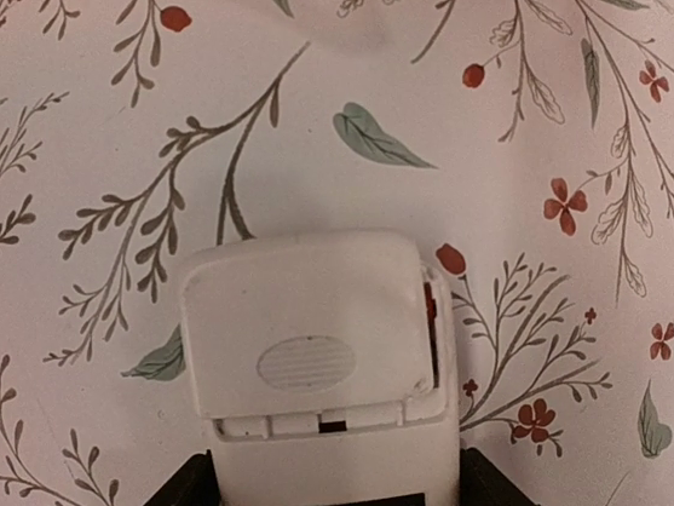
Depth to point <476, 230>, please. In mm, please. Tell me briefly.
Estimated at 97 millimetres.

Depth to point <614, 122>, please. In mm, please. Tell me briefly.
Estimated at 100 millimetres.

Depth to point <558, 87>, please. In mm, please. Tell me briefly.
Estimated at 100 millimetres.

